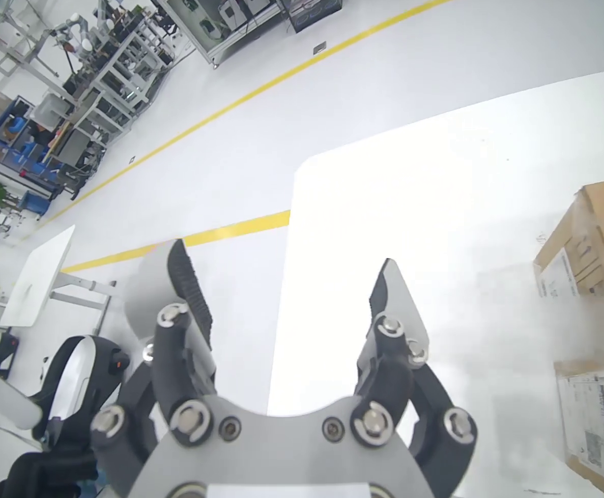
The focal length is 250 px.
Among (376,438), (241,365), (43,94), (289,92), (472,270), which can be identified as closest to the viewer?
(376,438)

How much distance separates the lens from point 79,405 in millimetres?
1174

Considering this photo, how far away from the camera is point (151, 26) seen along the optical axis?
3.721 m

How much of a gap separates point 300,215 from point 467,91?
123.3 centimetres

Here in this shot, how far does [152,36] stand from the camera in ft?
12.342

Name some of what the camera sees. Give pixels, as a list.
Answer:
- box (582, 272)

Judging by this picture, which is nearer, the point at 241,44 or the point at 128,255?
the point at 128,255

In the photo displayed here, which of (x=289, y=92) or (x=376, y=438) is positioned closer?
(x=376, y=438)

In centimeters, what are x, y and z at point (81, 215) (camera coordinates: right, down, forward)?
(-314.1, -48.8, 315.5)

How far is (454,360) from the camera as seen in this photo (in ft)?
1.036

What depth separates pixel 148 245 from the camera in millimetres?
1953

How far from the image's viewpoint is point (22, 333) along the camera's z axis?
8.311ft

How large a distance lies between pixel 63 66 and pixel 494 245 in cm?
592.2

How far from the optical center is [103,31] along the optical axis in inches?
123.28

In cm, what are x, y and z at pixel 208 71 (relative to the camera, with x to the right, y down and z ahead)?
(-114.0, -217.5, 287.6)

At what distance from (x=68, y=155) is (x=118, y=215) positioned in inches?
83.33

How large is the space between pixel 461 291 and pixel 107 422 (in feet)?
1.304

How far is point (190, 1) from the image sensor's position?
2.318m
